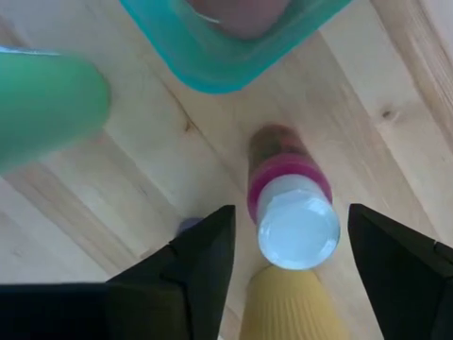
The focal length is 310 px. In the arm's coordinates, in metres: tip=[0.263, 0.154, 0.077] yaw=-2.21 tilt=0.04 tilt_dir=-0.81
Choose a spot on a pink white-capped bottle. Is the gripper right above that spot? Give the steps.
Pink white-capped bottle: pixel (289, 204)
Going straight down, the gripper lands at: (300, 219)
Offset right in the image: about -0.005 m
Offset up in the image: about 0.011 m
Image right, in the arm's axes = (cos(yaw), sin(yaw)) = (cos(-2.21), sin(-2.21)) = (-0.597, -0.803)
Image up, in the arm's axes = (-sin(yaw), cos(yaw)) = (0.803, -0.597)
Move = offset right * image right + offset up * image up = -0.005 * (-0.597, -0.803) + 0.011 * (0.803, -0.597) = (0.012, -0.003) m
Target = tip + move = (0.263, 0.154) + (0.012, -0.003) = (0.275, 0.151) m
Distance to move = sqrt(0.012^2 + (-0.003)^2) = 0.012 m
Lined up (within 0.02 m)? 0.012 < 0.02, so yes
